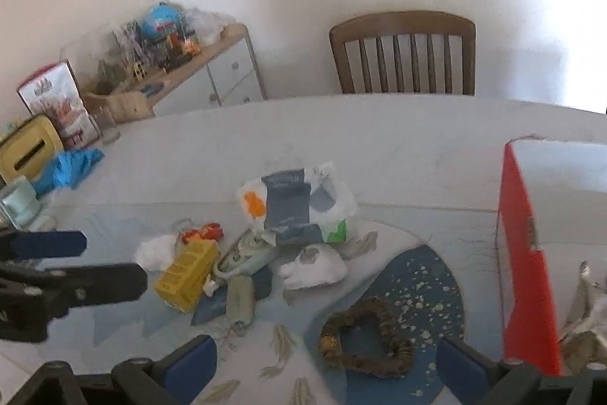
Would shoving the brown scrunchie rightward bring it closer to the middle of the picture?
no

If someone looks at this photo as it is, which side, right or left, should they search for the brown scrunchie?
right

